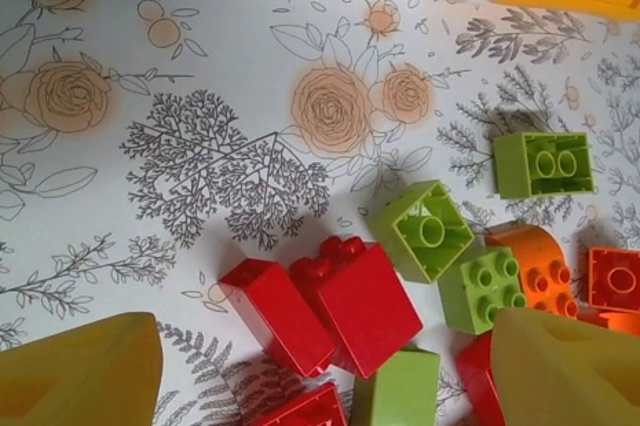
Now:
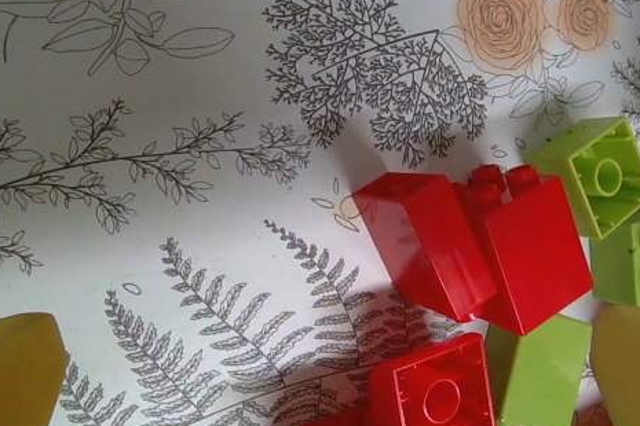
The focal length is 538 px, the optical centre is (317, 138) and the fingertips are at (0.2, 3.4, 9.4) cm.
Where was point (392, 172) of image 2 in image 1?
[249, 258]
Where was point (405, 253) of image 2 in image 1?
[264, 325]
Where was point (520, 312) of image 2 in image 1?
[359, 359]
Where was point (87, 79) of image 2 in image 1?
out of view
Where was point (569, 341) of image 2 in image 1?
[421, 372]
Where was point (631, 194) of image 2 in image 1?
[455, 240]
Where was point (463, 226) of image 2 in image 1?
[299, 299]
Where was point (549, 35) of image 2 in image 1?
[377, 116]
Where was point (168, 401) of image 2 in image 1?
out of view
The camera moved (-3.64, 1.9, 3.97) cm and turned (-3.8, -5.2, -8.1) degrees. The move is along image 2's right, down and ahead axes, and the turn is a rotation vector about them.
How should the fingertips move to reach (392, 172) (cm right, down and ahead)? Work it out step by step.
Same point in image 1: (249, 258)
Lens distortion: small
With the camera's turn undone = (249, 258) rotated by (3.8, 5.2, 8.1) degrees = (285, 213)
Shift in x = 285 − 392 = -107 px
Pixels from centre = 285 − 317 = -32 px
Depth = (focal length × move right − pixels from centre × move ahead) ÷ shift = (538 × (-3.64) − (-32) × 3.97) ÷ (-107) = (-1958.32 − (-127.04)) ÷ (-107) = -1831.28 ÷ (-107) = 17.1 cm
Right of the camera = (x − centre x) × depth ÷ focal length = (392 − 317) × 17.1 ÷ 538 = 2.4 cm
Down from the camera = (y − centre y) × depth ÷ focal length = (172 − 138) × 17.1 ÷ 538 = 1.1 cm
Offset = (right, down, depth) − fingertips = (2.4, 1.1, 17.1) − (0.2, 3.4, 9.4) = (2.2, -2.3, 7.7) cm
Would closing now pinch that exact spot? no
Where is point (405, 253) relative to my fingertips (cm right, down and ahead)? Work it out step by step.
Same point in image 1: (264, 325)
Lens distortion: small
With the camera's turn undone = (264, 325) rotated by (3.8, 5.2, 8.1) degrees = (291, 279)
Shift in x = 291 − 405 = -114 px
Pixels from centre = 291 − 317 = -26 px
Depth = (focal length × move right − pixels from centre × move ahead) ÷ shift = (538 × (-3.64) − (-26) × 3.97) ÷ (-114) = (-1958.32 − (-103.22)) ÷ (-114) = -1855.1 ÷ (-114) = 16.3 cm
Right of the camera = (x − centre x) × depth ÷ focal length = (405 − 317) × 16.3 ÷ 538 = 2.7 cm
Down from the camera = (y − centre y) × depth ÷ focal length = (253 − 138) × 16.3 ÷ 538 = 3.5 cm
Offset = (right, down, depth) − fingertips = (2.7, 3.5, 16.3) − (0.2, 3.4, 9.4) = (2.5, 0.1, 6.9) cm
Would closing now pinch that exact spot? no
